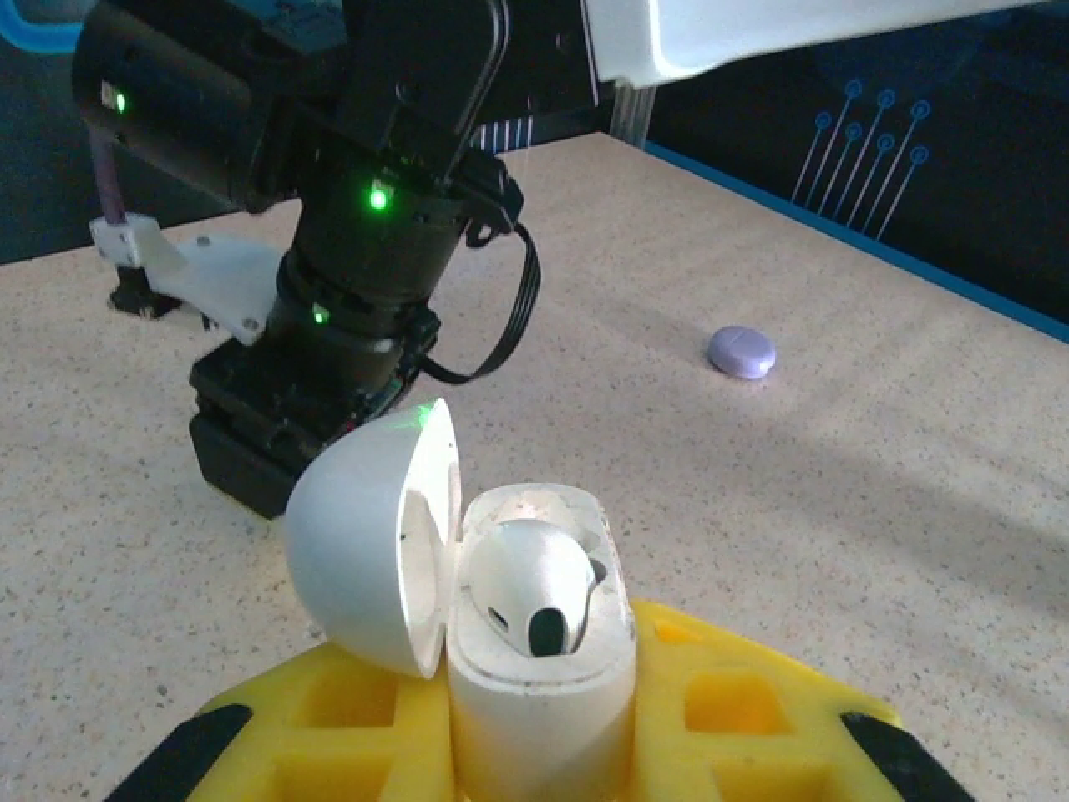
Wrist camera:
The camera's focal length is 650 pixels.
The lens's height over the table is 11in.
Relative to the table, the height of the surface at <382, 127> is 9in.
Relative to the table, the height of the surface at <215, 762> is 9in.
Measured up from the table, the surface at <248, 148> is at 8in.
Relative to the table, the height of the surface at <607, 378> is 0in.
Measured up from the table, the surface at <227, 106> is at 9in.
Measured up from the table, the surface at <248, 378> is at 5in.
